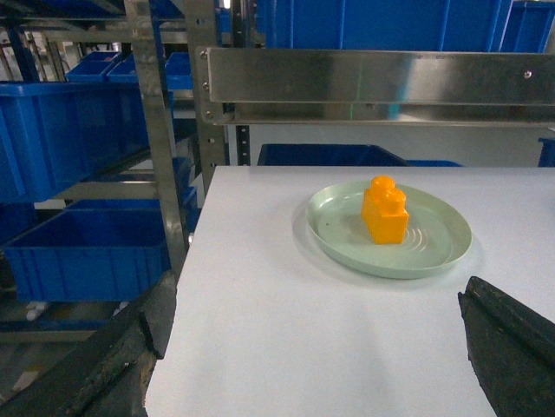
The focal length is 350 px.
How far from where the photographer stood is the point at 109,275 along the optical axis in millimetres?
910

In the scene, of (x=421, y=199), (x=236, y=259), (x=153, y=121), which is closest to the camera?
(x=236, y=259)

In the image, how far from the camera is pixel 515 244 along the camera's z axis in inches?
15.52

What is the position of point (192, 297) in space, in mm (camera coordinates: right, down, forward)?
(-85, 73, 313)

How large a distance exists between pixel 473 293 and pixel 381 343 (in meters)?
0.198

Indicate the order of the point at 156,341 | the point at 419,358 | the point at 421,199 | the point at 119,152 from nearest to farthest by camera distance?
the point at 156,341
the point at 419,358
the point at 421,199
the point at 119,152

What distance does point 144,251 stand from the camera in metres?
0.901

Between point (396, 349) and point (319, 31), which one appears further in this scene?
point (319, 31)

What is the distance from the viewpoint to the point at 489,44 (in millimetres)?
479

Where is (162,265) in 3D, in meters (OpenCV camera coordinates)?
(-0.333, 0.131, 0.930)

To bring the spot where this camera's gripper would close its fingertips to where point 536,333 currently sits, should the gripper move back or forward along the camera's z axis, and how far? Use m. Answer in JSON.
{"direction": "back", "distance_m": 0.026}

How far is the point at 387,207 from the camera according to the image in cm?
36.6

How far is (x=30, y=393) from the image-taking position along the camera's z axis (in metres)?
0.062

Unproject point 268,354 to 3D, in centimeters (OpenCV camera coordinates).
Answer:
(-1.5, 10.5, 26.5)

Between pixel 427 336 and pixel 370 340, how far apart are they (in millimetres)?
47

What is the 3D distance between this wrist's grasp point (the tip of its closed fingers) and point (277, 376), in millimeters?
176

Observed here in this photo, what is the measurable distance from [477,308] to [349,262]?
0.249 metres

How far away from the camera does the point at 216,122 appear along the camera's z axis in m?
0.531

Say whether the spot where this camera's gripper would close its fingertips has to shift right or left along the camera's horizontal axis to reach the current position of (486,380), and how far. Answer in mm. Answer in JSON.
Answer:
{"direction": "right", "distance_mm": 43}

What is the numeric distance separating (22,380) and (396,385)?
1.164 m

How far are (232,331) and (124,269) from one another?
732 mm

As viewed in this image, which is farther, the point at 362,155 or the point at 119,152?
the point at 362,155

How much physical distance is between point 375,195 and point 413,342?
6.28 inches

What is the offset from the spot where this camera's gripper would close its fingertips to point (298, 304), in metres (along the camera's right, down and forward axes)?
(0.001, 0.055, 0.209)

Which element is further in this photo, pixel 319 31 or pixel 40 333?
pixel 40 333

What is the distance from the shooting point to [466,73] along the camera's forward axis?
495 millimetres

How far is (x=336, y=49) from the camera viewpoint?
0.475 metres
